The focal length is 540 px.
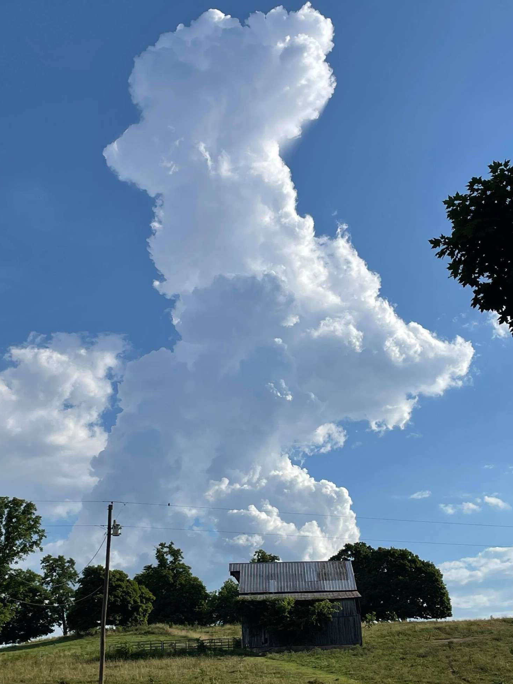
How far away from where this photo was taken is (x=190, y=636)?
5839 cm

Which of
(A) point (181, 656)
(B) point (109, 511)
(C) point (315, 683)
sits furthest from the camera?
(A) point (181, 656)

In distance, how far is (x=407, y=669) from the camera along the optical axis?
118ft

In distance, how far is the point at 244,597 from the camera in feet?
172

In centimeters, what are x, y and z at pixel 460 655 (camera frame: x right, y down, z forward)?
(1477, 2270, 3934)

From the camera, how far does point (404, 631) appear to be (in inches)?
2256

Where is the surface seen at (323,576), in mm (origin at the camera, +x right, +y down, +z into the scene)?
(7065, 24713, 57051)

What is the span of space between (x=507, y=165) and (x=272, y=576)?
49205mm

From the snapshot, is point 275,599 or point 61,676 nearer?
point 61,676

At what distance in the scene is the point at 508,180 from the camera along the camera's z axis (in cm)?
1859

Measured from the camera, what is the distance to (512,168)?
18.6m

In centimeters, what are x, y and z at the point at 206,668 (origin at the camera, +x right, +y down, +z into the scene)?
(-361, 2332, 3874)

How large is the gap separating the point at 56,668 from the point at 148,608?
120 ft

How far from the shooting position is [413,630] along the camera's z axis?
5822 cm

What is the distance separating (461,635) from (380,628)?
11.9 m

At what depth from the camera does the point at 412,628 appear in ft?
196

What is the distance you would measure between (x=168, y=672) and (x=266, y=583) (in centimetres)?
2006

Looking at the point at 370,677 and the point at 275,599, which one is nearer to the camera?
the point at 370,677

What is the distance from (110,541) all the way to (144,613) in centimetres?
4288

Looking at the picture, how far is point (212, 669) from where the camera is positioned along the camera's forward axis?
37963 mm

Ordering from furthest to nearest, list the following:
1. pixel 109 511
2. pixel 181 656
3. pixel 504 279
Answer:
pixel 181 656, pixel 109 511, pixel 504 279

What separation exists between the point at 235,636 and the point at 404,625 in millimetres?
20103

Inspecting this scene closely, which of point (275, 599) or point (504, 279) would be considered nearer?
point (504, 279)
